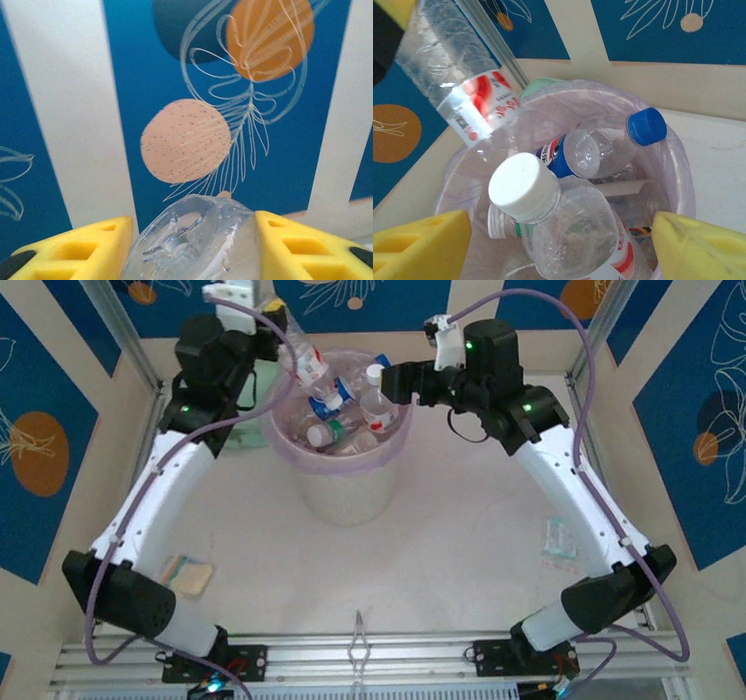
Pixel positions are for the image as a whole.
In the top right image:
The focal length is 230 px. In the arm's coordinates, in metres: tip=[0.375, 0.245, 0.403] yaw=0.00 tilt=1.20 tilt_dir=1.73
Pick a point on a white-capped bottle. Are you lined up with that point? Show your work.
White-capped bottle: at (571, 227)
Going straight down, the gripper lands at: (597, 253)
Error right in the picture ≈ -0.009 m
Error up in the picture ≈ 0.010 m
Picture right, in the arm's axes = (cos(yaw), sin(yaw)) = (cos(0.00), sin(0.00)) = (1.000, 0.000)
Picture up, in the arm's axes = (-sin(yaw), cos(yaw)) = (0.000, 1.000)
Move = error right * picture right + error up * picture up = -0.009 * (1.000, 0.000) + 0.010 * (0.000, 1.000) = (-0.009, 0.010) m
Target = tip + move = (0.375, 0.245) + (-0.009, 0.010) = (0.366, 0.255) m
Distance to move = sqrt((-0.009)^2 + 0.010^2) = 0.013 m
Lined up (within 0.02 m)? 0.013 < 0.02, so yes
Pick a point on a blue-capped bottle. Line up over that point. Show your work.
Blue-capped bottle: at (606, 146)
Going straight down, the gripper lands at: (597, 253)
Error right in the picture ≈ 0.010 m
Error up in the picture ≈ 0.099 m
Picture right, in the arm's axes = (cos(yaw), sin(yaw)) = (cos(0.00), sin(0.00)) = (1.000, 0.000)
Picture up, in the arm's axes = (-sin(yaw), cos(yaw)) = (0.000, 1.000)
Move = error right * picture right + error up * picture up = 0.010 * (1.000, 0.000) + 0.099 * (0.000, 1.000) = (0.010, 0.099) m
Target = tip + move = (0.375, 0.245) + (0.010, 0.099) = (0.385, 0.344) m
Distance to move = sqrt(0.010^2 + 0.099^2) = 0.100 m
Lined up to begin with (within 0.02 m)? 0.100 >= 0.02, so no
